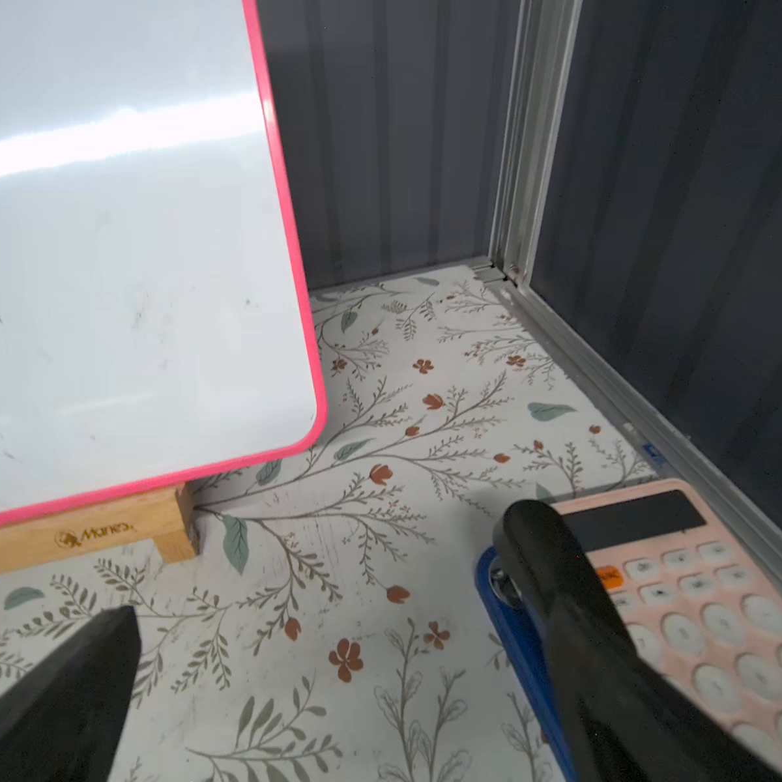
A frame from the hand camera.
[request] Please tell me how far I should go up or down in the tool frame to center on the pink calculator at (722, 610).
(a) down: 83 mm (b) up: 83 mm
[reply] (a)
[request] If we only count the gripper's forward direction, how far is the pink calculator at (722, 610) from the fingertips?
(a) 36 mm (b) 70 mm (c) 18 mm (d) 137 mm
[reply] (b)
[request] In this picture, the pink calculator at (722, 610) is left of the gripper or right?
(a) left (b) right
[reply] (b)
